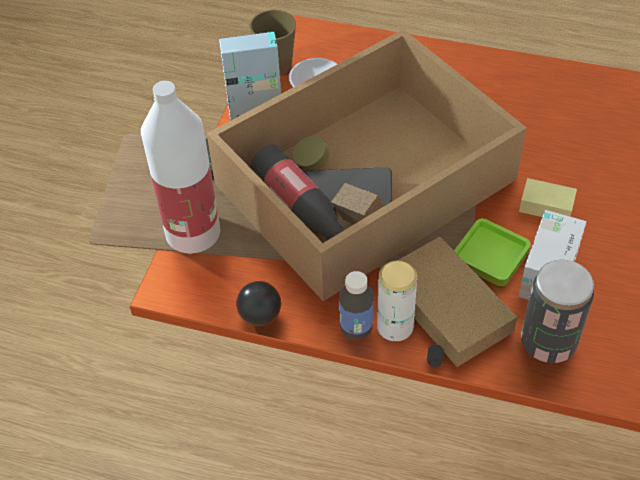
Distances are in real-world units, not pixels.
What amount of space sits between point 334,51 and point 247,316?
63.4cm

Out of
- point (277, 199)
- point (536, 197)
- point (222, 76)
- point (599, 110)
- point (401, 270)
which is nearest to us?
point (401, 270)

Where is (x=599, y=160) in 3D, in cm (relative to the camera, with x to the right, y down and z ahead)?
(46.8, -13.3, 168.2)

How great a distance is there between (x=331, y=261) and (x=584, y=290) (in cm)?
35.7

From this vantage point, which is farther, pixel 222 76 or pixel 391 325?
pixel 222 76

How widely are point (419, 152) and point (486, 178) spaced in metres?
0.153

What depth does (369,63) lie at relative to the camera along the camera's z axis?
1698 mm

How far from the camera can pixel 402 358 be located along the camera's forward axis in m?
1.454

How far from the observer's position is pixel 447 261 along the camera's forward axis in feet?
4.946

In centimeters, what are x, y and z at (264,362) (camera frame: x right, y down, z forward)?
(-13.9, 30.7, 251.9)

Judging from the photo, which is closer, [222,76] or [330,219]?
[330,219]

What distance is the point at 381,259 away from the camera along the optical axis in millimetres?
1545

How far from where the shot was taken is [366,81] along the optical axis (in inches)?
67.93

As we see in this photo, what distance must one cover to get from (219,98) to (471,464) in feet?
4.609

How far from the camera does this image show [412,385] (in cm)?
246.6

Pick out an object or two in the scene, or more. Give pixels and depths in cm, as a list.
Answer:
- bottle (180, 172): 143.3 cm

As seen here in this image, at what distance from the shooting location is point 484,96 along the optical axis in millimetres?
1609

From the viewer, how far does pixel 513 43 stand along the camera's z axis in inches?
127.32
